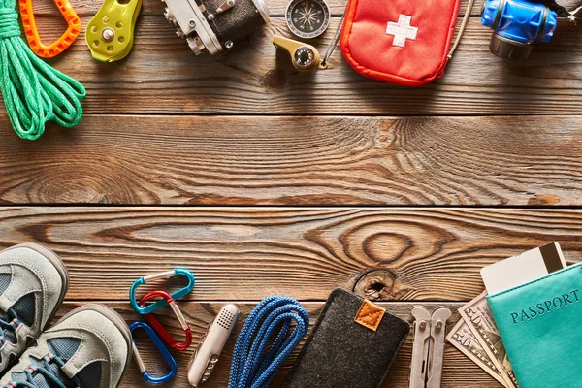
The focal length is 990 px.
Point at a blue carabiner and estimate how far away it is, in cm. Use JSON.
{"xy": [161, 301], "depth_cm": 72.4}
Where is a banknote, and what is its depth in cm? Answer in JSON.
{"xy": [473, 349], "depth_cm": 72.5}
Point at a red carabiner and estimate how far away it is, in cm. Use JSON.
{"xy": [159, 325], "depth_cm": 72.6}
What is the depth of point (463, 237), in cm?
73.4
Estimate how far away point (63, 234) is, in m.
0.74
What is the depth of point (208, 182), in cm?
73.8
